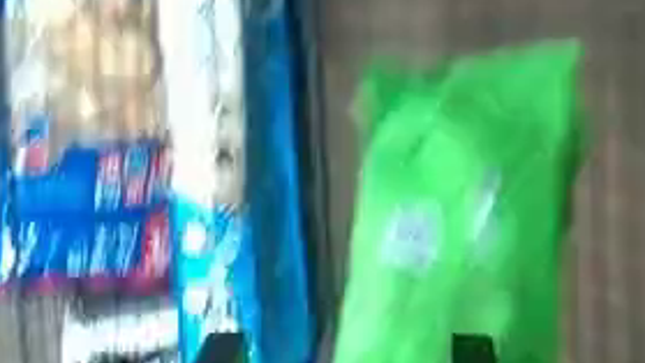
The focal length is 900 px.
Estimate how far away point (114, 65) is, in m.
0.494
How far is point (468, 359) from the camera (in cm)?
13.7
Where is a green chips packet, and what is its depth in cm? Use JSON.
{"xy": [447, 193], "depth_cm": 20.8}
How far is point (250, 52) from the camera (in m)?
0.364
